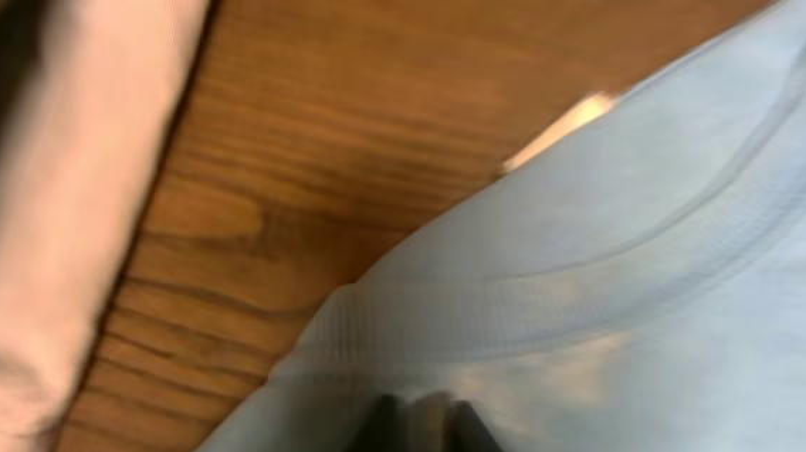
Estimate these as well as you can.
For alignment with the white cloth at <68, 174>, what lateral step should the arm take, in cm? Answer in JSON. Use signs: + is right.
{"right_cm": -8.1}
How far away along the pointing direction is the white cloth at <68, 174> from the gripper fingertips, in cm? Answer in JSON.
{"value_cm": 3.0}
